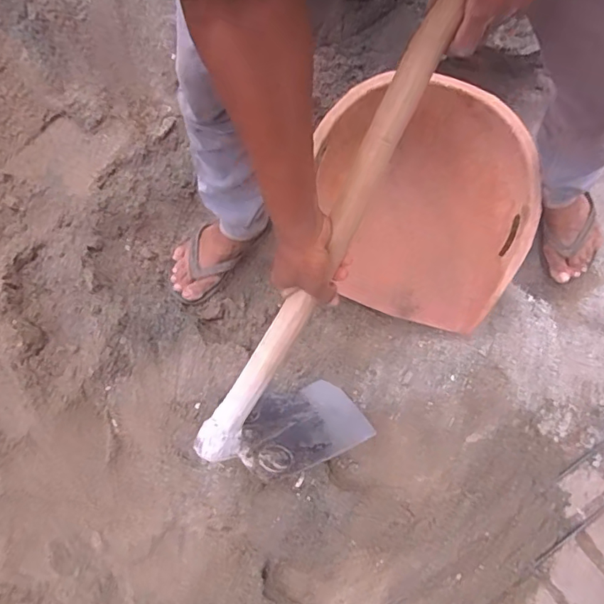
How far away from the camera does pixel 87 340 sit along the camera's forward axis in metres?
0.833

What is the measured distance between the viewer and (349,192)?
553 millimetres

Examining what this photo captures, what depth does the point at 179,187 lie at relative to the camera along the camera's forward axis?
39.08 inches

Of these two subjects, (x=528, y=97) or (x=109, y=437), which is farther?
(x=528, y=97)

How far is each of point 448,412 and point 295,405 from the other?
286 millimetres

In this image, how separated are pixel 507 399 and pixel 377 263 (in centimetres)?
34.2

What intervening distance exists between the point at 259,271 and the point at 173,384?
0.901ft

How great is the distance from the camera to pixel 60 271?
33.71 inches

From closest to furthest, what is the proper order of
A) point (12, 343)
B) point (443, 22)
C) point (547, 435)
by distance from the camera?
point (443, 22)
point (12, 343)
point (547, 435)

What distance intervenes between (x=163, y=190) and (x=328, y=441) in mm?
563

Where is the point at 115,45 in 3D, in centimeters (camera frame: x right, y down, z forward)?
(-33.9, -46.5, 93.6)

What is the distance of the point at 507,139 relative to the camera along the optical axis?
964mm

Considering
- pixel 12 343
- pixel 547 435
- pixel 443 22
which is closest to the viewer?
pixel 443 22

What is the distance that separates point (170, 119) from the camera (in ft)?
3.232

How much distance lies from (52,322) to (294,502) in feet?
1.661

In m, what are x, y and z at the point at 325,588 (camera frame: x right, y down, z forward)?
(0.038, 0.479, 0.825)

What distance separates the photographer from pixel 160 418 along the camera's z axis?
0.863 metres

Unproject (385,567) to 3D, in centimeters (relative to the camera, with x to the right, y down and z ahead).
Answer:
(14.0, 44.4, 82.9)

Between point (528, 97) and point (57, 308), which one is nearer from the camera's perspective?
point (57, 308)

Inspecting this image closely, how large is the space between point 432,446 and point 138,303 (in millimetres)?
573

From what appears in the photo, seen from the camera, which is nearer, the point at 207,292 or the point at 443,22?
the point at 443,22

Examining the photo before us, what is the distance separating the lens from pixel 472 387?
0.912 metres

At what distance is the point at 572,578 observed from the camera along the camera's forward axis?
32.89 inches
